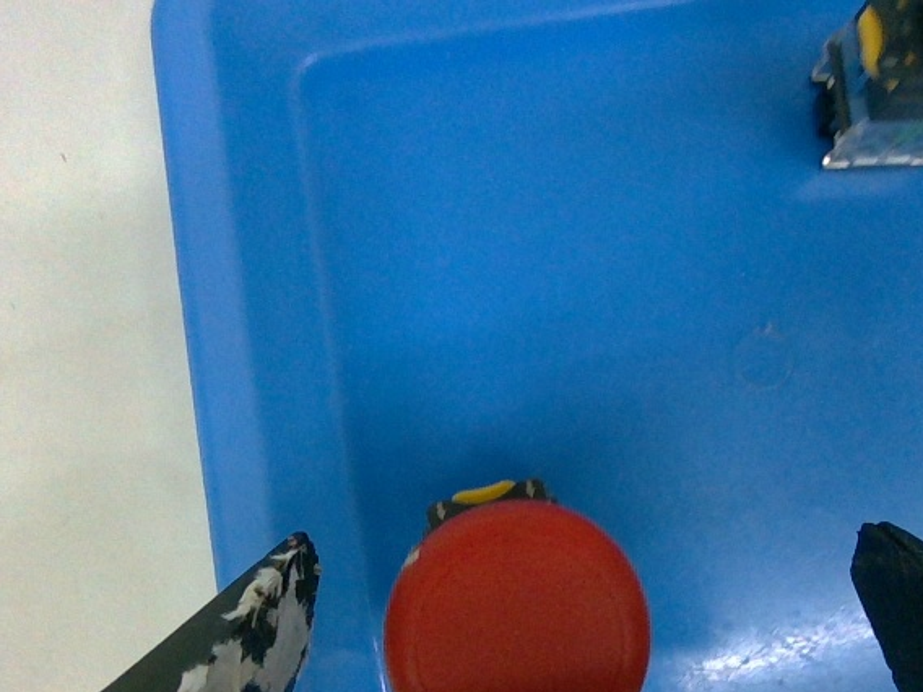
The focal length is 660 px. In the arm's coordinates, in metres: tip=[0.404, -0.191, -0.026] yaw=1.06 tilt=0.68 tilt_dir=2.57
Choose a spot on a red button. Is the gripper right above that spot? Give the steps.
Red button: at (517, 639)
Where the gripper would land: (593, 554)
Offset right in the image ~ -0.011 m
Offset up in the image ~ -0.011 m
Image right, in the arm's axes = (cos(yaw), sin(yaw)) = (cos(1.06), sin(1.06)) = (0.489, 0.872)
Image up, in the arm's axes = (-sin(yaw), cos(yaw)) = (-0.872, 0.489)
Move = offset right * image right + offset up * image up = -0.011 * (0.489, 0.872) + (-0.011) * (-0.872, 0.489) = (0.004, -0.015) m
New position = tip + move = (0.404, -0.191) + (0.004, -0.015) = (0.408, -0.206) m
Length of the move = sqrt(0.004**2 + (-0.015)**2) = 0.016 m
Lined up (within 0.02 m)? 0.016 < 0.02, so yes
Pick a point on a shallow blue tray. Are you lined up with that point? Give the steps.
Shallow blue tray: at (537, 244)
Where the gripper would land: (593, 554)
Offset right in the image ~ -0.003 m
Offset up in the image ~ 0.080 m
Image right, in the arm's axes = (cos(yaw), sin(yaw)) = (cos(1.06), sin(1.06)) = (0.489, 0.872)
Image up, in the arm's axes = (-sin(yaw), cos(yaw)) = (-0.872, 0.489)
Move = offset right * image right + offset up * image up = -0.003 * (0.489, 0.872) + 0.080 * (-0.872, 0.489) = (-0.071, 0.037) m
New position = tip + move = (0.404, -0.191) + (-0.071, 0.037) = (0.333, -0.154) m
Length of the move = sqrt((-0.071)**2 + 0.037**2) = 0.080 m
Lined up (within 0.02 m)? 0.080 >= 0.02, so no
